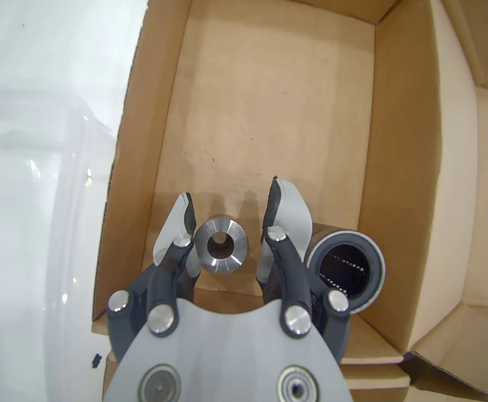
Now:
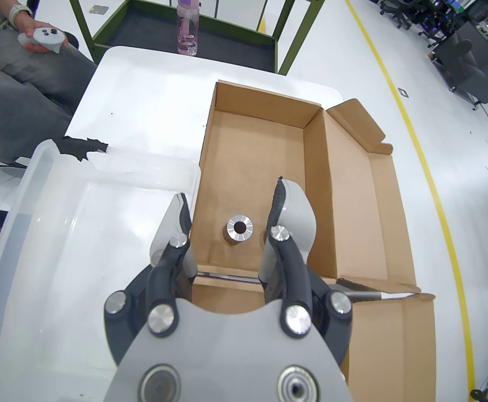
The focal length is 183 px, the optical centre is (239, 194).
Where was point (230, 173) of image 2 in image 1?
[220, 119]
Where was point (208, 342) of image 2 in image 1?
on the gripper
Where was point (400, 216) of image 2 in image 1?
out of view
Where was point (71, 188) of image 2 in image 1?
out of view
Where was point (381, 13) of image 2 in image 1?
out of view
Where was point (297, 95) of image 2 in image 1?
out of view
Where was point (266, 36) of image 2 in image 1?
out of view
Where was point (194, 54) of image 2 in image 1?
out of view
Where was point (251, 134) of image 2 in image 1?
[267, 33]
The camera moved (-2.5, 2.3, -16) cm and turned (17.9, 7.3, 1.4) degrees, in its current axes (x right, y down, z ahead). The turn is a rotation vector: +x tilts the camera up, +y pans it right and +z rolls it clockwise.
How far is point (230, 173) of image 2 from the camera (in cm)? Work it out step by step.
Match in image 1: (220, 119)
Lens distortion: small
Corrected for the turn = (220, 119) rotated by (-17.9, -7.3, -1.4) degrees = (197, 180)
Shift in x = 197 - 230 = -33 px
Pixels from centre = 197 - 239 = -42 px
Depth = (focal length × move right - pixels from centre × move ahead) / shift = (183 × (-2.5) - (-42) × (-16)) / (-33) = (-457.5 - 672) / (-33) = -1129.5 / (-33) = 34.2 cm
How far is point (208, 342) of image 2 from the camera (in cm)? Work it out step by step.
Match in image 1: it moves with the camera, so can't triangulate
Depth by eye ≈ 5.2 cm
